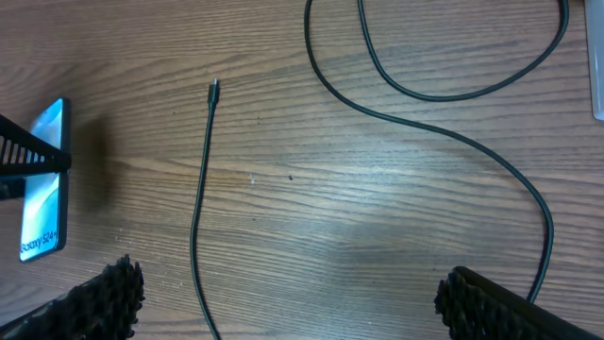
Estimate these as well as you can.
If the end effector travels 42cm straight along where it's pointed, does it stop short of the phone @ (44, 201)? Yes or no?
no

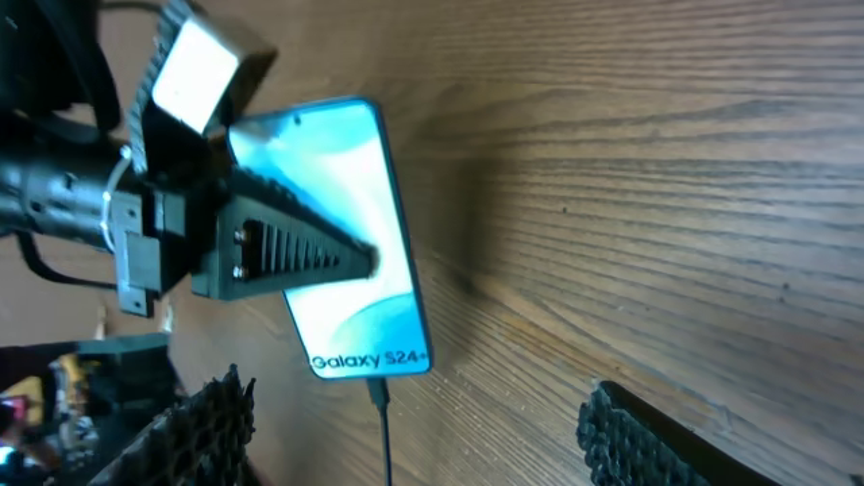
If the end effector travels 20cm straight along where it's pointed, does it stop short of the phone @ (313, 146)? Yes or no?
no

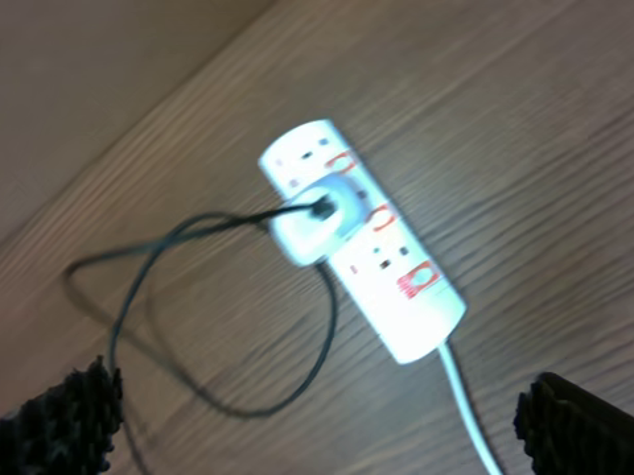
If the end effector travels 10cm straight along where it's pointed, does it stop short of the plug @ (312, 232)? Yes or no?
yes

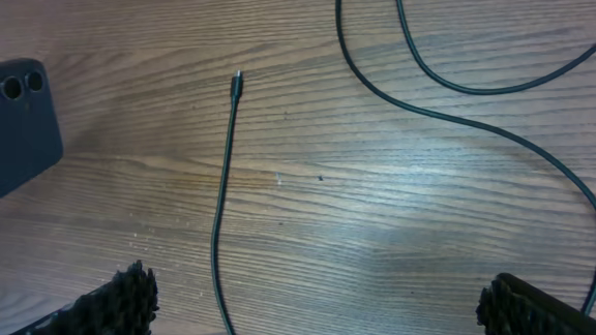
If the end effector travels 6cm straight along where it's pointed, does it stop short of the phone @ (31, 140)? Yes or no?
yes

